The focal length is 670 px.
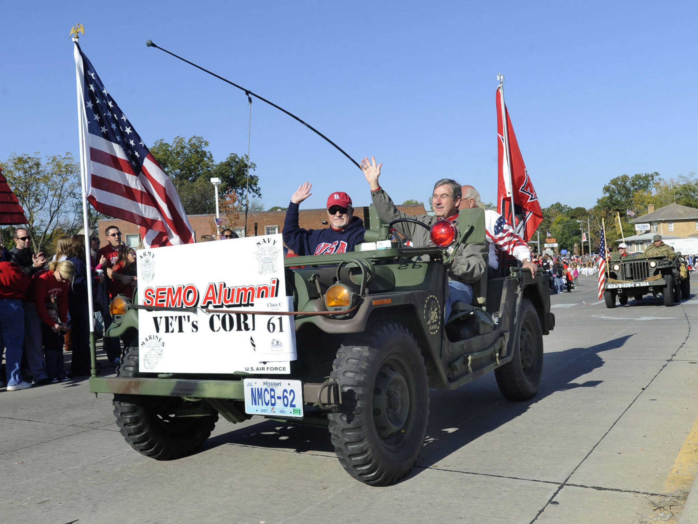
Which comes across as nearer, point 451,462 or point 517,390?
point 451,462

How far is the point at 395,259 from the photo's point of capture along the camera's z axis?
4.40 m

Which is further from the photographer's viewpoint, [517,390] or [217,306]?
[517,390]

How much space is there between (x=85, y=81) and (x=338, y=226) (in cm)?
248

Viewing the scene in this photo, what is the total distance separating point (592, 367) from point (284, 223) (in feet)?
14.8

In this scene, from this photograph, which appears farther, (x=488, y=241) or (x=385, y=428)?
(x=488, y=241)

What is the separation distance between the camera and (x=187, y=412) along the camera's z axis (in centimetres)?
446

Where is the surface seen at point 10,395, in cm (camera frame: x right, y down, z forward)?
(-395, 156, 781)

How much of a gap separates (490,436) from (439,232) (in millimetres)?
1700

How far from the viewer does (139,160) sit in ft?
19.7

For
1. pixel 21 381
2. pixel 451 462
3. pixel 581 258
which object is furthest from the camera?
pixel 581 258

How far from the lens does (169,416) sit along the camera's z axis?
184 inches

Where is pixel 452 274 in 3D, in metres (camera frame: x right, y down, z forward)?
(0.81, 0.10, 5.25)

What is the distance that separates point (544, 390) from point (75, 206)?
43.9 m

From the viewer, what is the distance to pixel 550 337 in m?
11.4

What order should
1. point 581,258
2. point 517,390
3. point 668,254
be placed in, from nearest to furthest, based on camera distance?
point 517,390
point 668,254
point 581,258

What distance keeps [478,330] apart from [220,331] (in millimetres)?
2192

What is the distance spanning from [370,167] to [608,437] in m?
3.00

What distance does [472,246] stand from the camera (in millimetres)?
5160

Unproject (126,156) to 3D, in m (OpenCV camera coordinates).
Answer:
(-1.94, -0.91, 5.81)

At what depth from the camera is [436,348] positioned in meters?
4.30

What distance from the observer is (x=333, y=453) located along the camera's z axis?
4625mm

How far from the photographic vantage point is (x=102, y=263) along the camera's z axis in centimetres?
987
